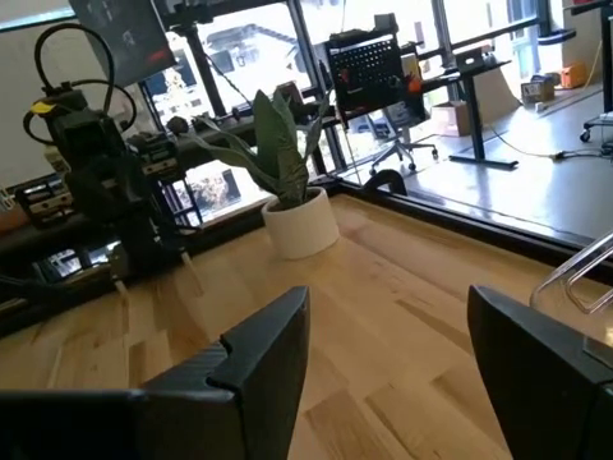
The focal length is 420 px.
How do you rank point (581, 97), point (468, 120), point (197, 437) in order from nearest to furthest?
point (197, 437), point (468, 120), point (581, 97)

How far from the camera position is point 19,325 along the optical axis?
685 millimetres

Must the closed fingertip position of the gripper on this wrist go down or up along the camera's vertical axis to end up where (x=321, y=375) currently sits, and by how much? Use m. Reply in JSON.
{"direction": "down", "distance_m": 0.108}

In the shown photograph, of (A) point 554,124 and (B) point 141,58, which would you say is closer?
(B) point 141,58

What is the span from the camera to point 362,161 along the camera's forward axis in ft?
11.49

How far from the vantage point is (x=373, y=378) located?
1.106ft

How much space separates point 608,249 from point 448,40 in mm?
4013

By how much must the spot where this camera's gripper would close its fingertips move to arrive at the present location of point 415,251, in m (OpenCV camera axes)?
(0.114, 0.008, 0.402)

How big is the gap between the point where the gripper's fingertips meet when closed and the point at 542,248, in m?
0.36

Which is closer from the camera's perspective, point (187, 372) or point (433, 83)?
point (187, 372)

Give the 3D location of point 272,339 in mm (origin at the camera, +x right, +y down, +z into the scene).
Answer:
(-6, 19, 74)

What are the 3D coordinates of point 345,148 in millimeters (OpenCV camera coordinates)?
(343, -695, 3532)

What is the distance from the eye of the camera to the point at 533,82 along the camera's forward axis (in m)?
3.90

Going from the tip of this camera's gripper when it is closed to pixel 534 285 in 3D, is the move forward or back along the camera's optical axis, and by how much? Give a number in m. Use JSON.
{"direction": "forward", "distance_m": 0.264}

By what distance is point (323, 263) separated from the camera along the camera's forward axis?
56.2 centimetres

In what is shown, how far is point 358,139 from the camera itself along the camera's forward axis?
11.591 feet

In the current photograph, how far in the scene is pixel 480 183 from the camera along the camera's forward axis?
2854mm

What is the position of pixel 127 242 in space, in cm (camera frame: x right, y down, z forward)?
(-28.8, 2.0, 71.0)

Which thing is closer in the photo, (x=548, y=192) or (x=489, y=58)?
(x=548, y=192)

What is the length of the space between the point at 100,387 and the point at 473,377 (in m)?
0.38

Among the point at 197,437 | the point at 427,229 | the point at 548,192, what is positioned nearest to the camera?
the point at 197,437

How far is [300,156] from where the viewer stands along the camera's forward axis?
54.5 centimetres

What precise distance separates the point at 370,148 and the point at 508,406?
3.58 metres

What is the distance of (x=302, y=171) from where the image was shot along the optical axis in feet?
1.86

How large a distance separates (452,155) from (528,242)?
10.806ft

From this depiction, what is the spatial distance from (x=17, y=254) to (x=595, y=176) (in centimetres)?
284.7

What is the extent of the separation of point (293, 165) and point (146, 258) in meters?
0.33
